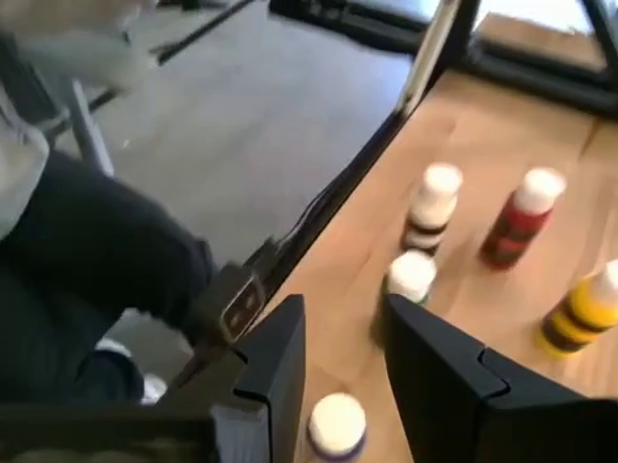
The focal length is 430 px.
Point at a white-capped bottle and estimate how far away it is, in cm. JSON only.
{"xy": [434, 201], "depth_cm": 31.3}
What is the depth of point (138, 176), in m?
1.567
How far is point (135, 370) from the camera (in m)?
0.733
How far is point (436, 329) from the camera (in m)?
0.081
